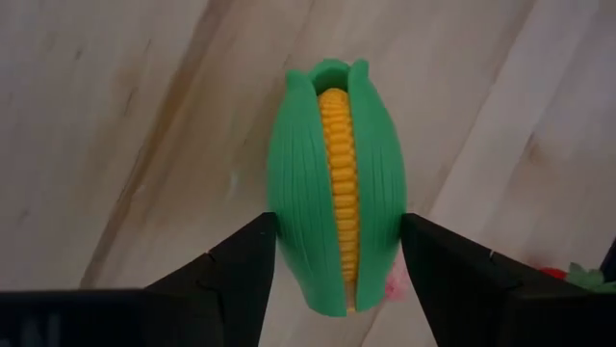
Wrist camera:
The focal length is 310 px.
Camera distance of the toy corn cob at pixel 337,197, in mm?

Its depth is about 97mm.

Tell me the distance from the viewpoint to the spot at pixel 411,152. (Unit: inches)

The camera is 6.2in from the spot at pixel 411,152.

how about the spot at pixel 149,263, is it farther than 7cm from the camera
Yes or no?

Yes

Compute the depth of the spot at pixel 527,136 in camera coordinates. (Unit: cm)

Its depth is about 18.8cm.

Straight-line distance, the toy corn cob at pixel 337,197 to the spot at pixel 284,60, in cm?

roughly 6.1cm

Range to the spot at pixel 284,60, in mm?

Roughly 123mm from the viewpoint.

